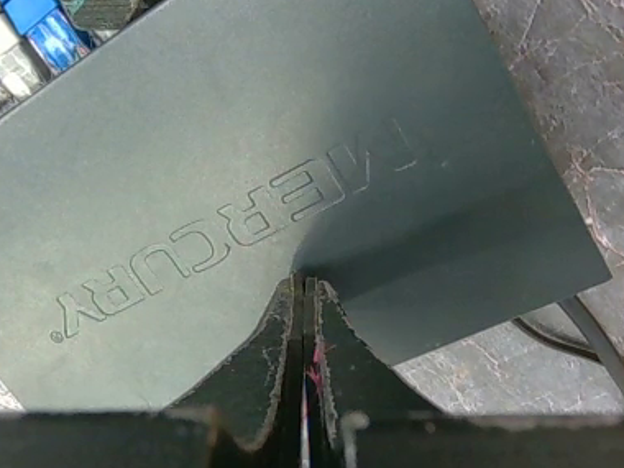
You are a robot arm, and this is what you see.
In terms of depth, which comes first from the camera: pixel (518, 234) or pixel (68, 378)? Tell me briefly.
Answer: Pixel (518, 234) is closest.
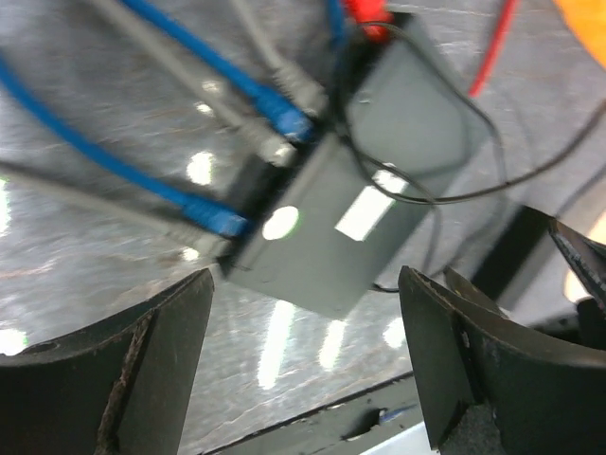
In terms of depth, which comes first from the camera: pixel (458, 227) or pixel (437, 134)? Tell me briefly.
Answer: Pixel (437, 134) is closest.
